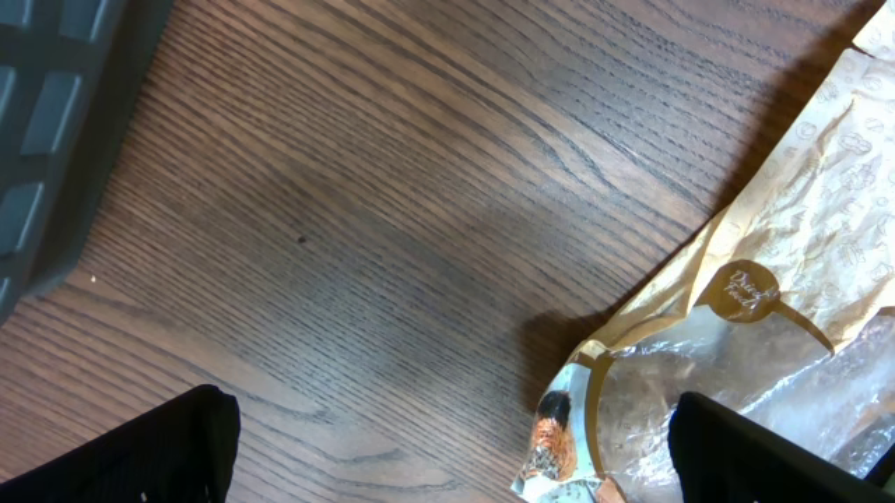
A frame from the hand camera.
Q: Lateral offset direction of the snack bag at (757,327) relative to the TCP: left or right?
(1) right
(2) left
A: 1
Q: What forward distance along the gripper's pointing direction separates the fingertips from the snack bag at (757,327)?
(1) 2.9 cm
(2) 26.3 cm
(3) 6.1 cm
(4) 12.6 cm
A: 3
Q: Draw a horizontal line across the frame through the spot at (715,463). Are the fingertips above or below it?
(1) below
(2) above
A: 2
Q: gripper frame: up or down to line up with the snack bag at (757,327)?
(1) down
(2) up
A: 1
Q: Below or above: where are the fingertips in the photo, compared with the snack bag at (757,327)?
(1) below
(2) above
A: 1
